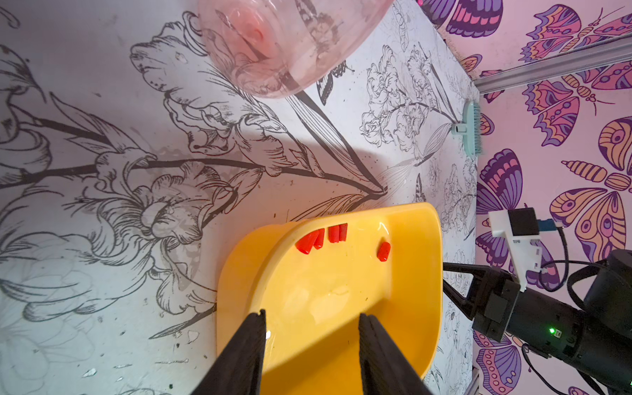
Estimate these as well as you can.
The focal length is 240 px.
| the spot at (403, 259) depth (centimetres) | 28.1 |
| depth to the spot at (335, 31) (centimetres) | 11.5 |
| distance camera to the spot at (369, 62) (centimetres) | 27.7 |
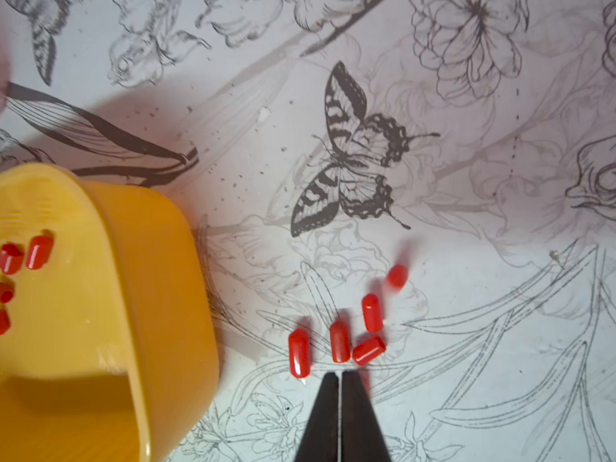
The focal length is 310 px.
| the spot at (181, 140) depth (centimetres) | 20.8 |
| depth to the spot at (481, 140) (centimetres) | 13.9 |
| distance camera to the spot at (389, 123) (centimetres) | 15.5 |
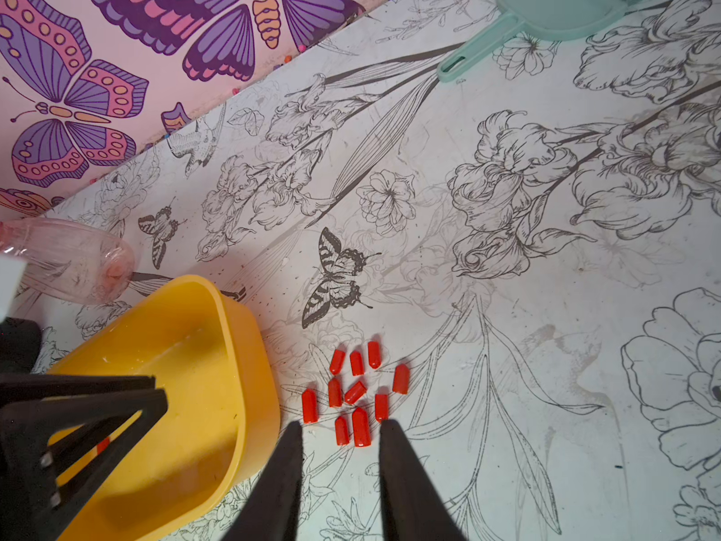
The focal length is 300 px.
| the spot at (6, 133) depth (centimetres) | 41.1 |
| depth to the spot at (399, 186) (centimetres) | 28.4 |
| distance camera to the spot at (216, 269) (centimetres) | 33.0 |
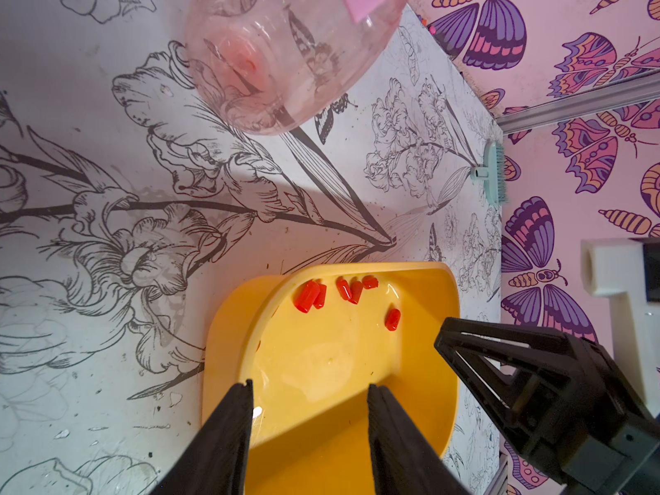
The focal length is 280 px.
| the spot at (25, 108) depth (centimetres) | 10.8 |
| depth to the spot at (251, 202) (centimetres) | 18.7 |
| distance camera to the spot at (488, 453) (centimetres) | 57.5 |
